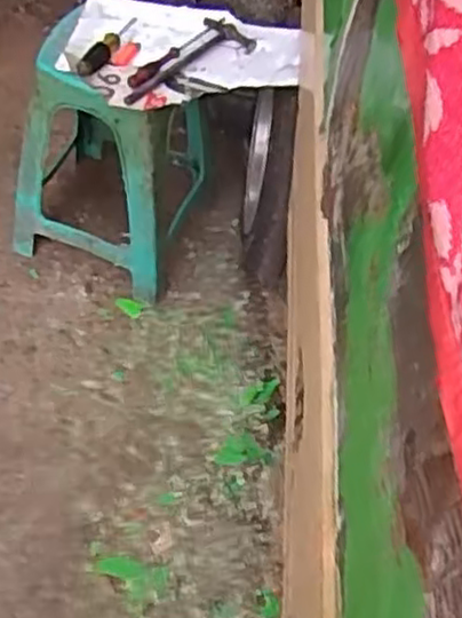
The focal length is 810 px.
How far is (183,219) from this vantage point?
67.44 inches

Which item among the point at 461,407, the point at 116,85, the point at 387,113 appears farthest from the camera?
the point at 116,85

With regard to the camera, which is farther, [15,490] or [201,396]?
[201,396]

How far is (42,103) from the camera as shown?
129.3 centimetres

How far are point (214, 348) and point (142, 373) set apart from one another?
0.15 meters

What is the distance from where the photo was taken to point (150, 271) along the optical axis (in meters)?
1.52

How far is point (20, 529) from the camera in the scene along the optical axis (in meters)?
1.31

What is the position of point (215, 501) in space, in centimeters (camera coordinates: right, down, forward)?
(-2.9, 31.9, 137.1)

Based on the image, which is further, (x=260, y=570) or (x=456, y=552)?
(x=260, y=570)

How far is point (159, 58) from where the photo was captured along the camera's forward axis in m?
1.27

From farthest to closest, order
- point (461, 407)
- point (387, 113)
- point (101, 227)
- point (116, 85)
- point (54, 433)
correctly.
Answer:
point (101, 227) → point (54, 433) → point (116, 85) → point (387, 113) → point (461, 407)

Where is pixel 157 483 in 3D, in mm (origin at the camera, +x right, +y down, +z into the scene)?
(-127, 293, 1378)

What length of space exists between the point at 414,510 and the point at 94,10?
42.97 inches

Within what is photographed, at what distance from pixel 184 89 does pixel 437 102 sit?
2.580 ft

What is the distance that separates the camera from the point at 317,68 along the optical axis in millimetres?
1194

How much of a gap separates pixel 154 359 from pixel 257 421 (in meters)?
0.22

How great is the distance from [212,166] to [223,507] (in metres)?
0.75

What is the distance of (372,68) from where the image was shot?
81.6cm

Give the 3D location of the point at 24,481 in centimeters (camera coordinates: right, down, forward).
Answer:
(-35.0, 29.0, 135.4)

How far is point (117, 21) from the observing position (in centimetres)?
132.5

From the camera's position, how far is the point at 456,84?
0.51m

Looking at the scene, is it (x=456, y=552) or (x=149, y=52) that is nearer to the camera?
(x=456, y=552)

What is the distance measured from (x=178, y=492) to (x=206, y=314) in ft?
1.22
